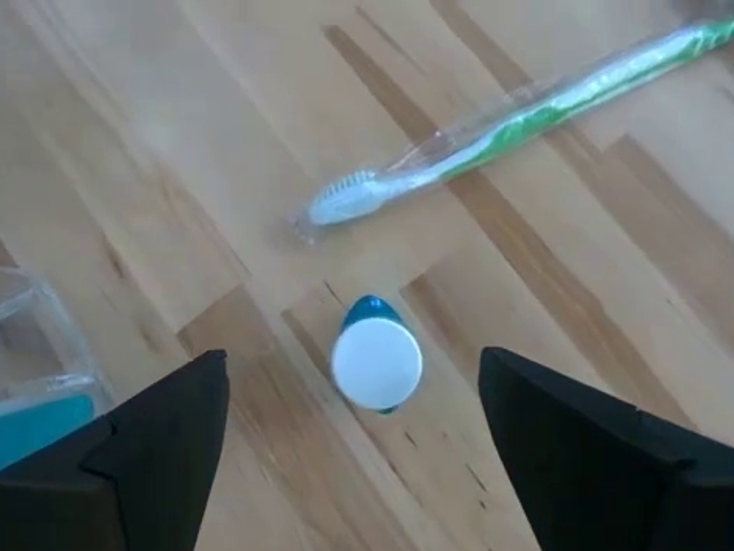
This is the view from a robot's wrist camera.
(1) Planning a pinch grasp: is the small blue bottle narrower than the 12 mm finger gap? Write 1 for yes and 0 for no.
Solution: 0
(2) Report the depth value at the small blue bottle. Use a full sentence.
Solution: The small blue bottle has a depth from the camera of 124 mm.
